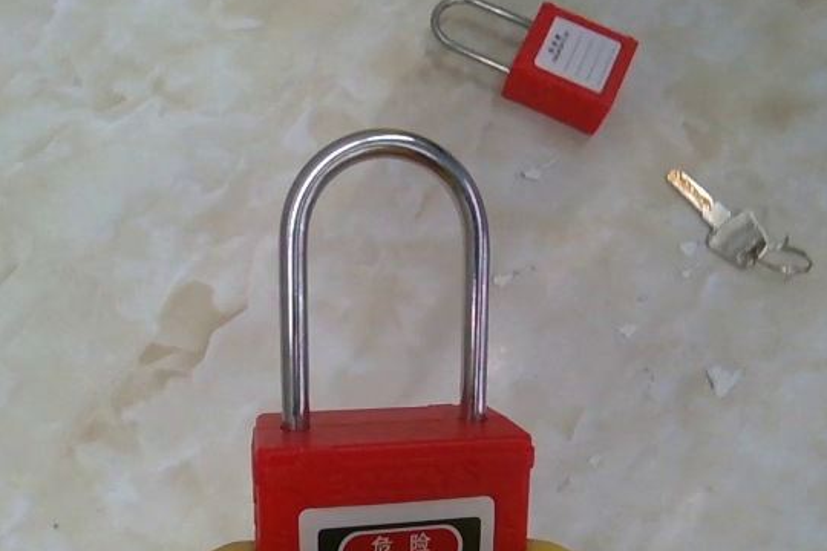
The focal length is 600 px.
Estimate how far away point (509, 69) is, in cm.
26.8
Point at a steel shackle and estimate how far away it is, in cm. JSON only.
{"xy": [368, 144], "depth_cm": 8.3}
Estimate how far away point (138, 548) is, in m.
0.219
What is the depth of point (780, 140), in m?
0.268
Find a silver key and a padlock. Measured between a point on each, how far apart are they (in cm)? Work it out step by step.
Silver key: at (738, 239), depth ≈ 25.6 cm
Padlock: at (392, 510), depth ≈ 8.0 cm
Gap in the image plane ≈ 16.9 cm
Depth gap = 25.6 - 8.0 = 17.6 cm
Total distance = √(gap in the image plane² + depth gap²) = √(16.9² + 17.6²) = 24.4 cm
